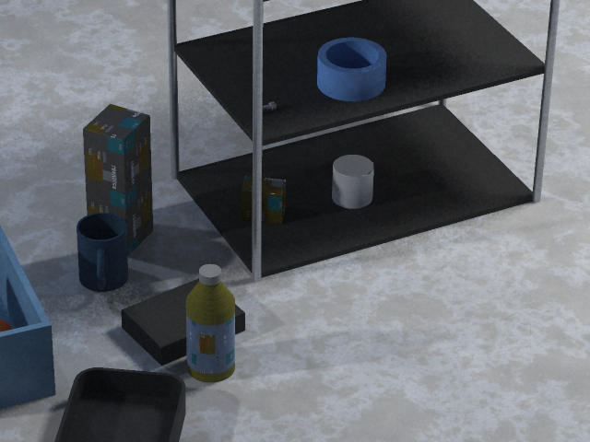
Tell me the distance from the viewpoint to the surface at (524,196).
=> roughly 330 cm
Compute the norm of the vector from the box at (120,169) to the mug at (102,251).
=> roughly 12 cm
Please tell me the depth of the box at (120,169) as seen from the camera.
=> roughly 309 cm
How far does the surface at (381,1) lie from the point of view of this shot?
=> roughly 333 cm
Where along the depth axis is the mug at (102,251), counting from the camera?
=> roughly 305 cm
